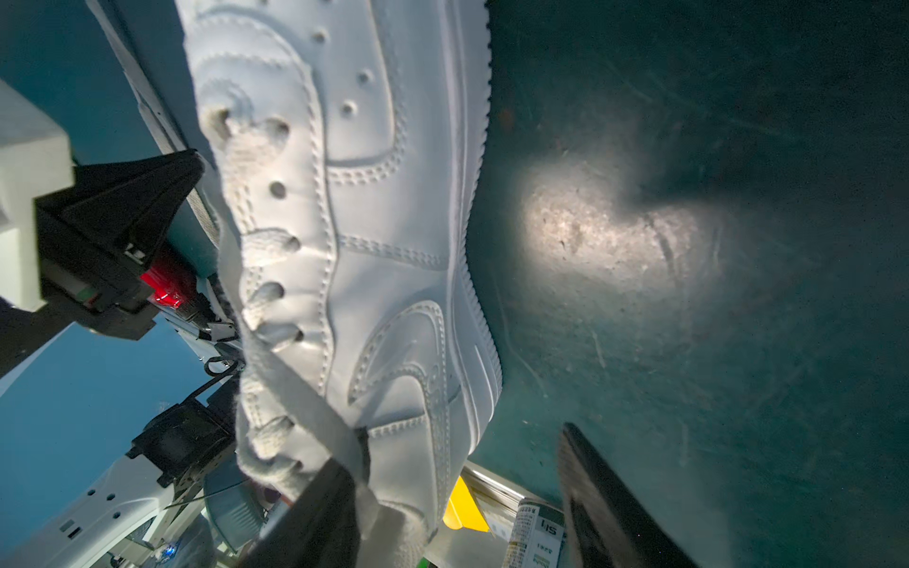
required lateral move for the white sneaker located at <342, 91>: Left.
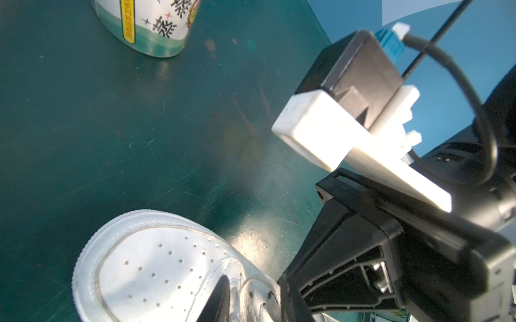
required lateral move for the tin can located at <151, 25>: Left.
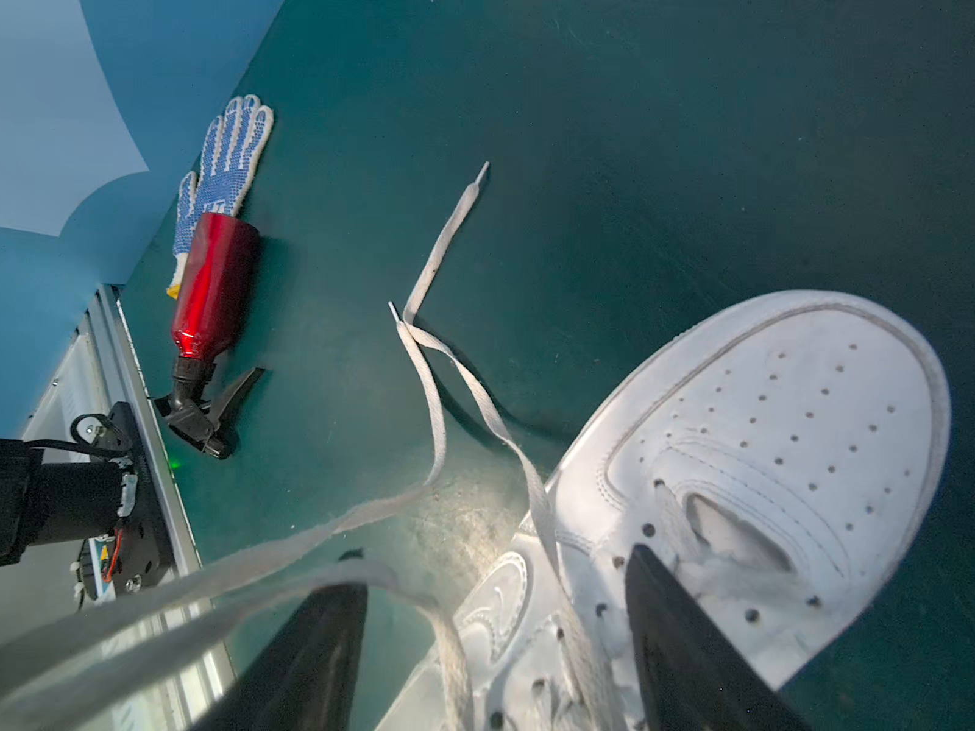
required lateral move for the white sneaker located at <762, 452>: Right.
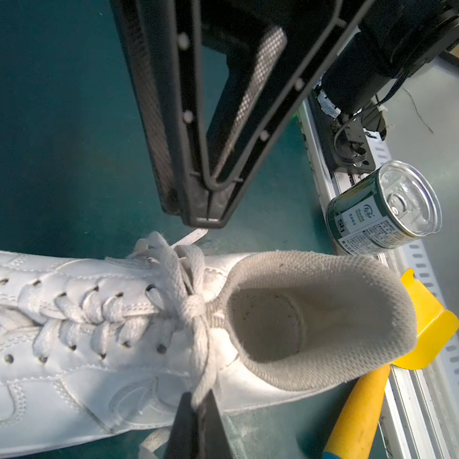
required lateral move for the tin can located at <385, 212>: Right.
